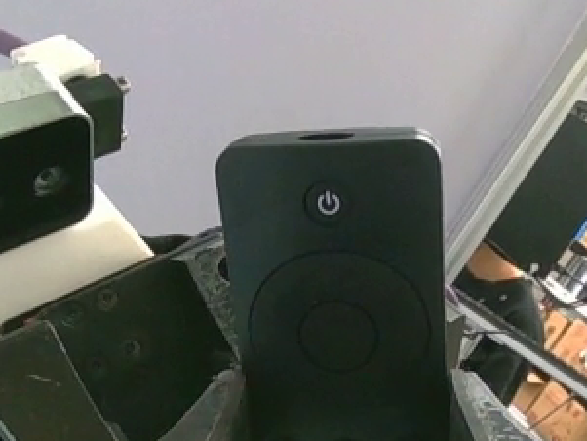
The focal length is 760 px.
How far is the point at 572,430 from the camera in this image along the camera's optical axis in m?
3.69

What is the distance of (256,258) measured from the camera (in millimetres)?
130

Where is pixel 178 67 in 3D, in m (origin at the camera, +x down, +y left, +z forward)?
(-0.132, 0.098, 0.682)

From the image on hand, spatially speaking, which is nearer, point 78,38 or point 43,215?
point 43,215

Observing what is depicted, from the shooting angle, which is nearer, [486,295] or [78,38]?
[78,38]

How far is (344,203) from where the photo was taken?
0.412 feet

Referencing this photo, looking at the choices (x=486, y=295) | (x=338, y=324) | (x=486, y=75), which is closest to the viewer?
(x=338, y=324)

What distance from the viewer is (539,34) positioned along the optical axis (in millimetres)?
804

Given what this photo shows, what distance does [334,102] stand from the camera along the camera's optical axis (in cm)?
74.6

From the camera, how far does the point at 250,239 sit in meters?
0.13

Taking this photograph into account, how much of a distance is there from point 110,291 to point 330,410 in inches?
3.55

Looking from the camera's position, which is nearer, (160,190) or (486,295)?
(160,190)

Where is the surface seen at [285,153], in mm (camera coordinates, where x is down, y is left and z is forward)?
(-11, 1, 123)

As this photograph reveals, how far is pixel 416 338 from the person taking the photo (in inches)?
5.14

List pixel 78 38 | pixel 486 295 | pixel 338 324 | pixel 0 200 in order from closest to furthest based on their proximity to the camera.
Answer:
pixel 338 324
pixel 0 200
pixel 78 38
pixel 486 295

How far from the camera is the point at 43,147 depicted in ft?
0.64

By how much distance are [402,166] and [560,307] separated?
4182 mm

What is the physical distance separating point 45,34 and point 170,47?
3.93 inches

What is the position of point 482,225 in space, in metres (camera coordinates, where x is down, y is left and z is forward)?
(0.006, -0.213, 0.841)

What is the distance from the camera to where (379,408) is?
0.447ft

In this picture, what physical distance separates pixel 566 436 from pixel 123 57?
3609 mm

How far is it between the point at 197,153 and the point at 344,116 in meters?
0.15

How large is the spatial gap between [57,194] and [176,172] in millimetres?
512
